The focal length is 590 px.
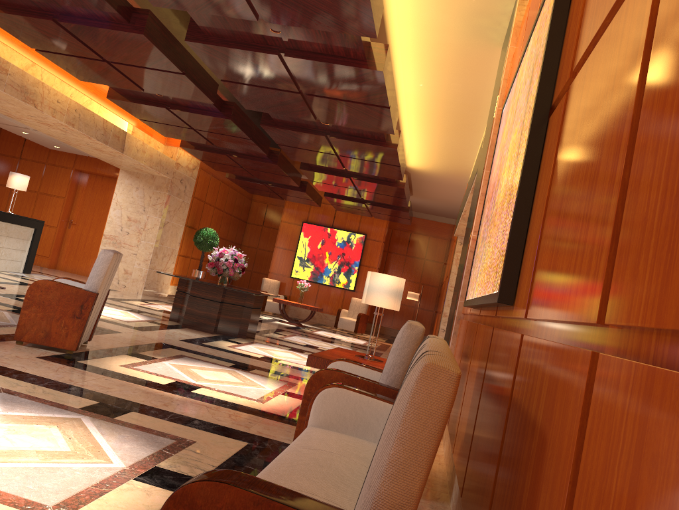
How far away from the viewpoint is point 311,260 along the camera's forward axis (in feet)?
57.7

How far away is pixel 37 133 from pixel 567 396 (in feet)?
44.3

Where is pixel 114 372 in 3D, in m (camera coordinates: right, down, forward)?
(-1.85, 1.16, 4.83)

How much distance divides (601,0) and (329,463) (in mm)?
1806

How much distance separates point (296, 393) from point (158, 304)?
7.07 metres

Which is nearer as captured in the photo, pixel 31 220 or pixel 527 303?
pixel 527 303

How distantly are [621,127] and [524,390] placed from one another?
778 mm

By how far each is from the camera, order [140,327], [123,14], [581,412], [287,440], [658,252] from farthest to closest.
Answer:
[140,327] > [123,14] > [287,440] > [581,412] > [658,252]

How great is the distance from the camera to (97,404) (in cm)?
381

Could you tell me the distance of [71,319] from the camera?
514 cm

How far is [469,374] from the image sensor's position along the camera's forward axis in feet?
10.7

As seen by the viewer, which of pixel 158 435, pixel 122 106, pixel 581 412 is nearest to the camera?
pixel 581 412

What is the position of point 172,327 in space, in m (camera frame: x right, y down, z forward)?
(-2.46, 1.41, 8.64)

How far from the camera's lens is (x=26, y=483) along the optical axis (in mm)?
2426

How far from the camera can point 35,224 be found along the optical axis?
39.9ft

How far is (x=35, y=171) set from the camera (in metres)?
15.6

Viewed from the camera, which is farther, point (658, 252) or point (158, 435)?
point (158, 435)

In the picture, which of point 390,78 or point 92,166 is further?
point 92,166

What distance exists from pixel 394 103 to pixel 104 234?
8944mm

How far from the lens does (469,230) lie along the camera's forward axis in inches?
219

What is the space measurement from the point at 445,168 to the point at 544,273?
11.5 m

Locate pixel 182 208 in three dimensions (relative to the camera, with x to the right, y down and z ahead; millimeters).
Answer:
(-3868, -571, 14433)

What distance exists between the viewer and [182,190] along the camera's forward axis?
14.2 metres
